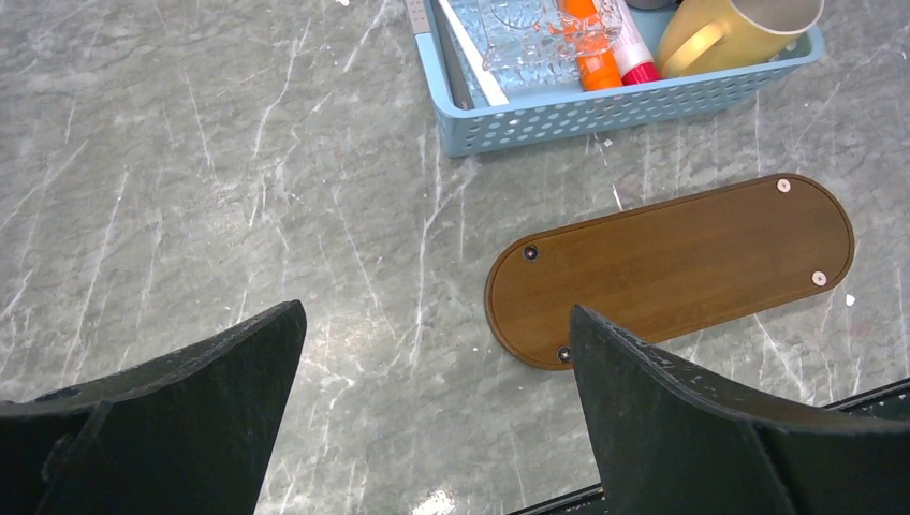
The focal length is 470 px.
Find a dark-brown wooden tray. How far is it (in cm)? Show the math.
Location: (677, 265)
Edge pixels: (650, 205), (687, 333)
Size in the image = √((687 - 650)² + (333 - 205)²) = 133 px
Physical size ≈ 10.0 cm
Depth = focal length · physical size / size in the image = 470 · 10.0 / 133 = 35.3 cm
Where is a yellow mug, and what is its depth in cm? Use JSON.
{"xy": [724, 34], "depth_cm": 31.6}
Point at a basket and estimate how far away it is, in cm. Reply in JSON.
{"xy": [560, 112], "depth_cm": 32.7}
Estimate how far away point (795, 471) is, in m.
0.05
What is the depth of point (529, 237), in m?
0.34
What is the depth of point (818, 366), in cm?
37.4
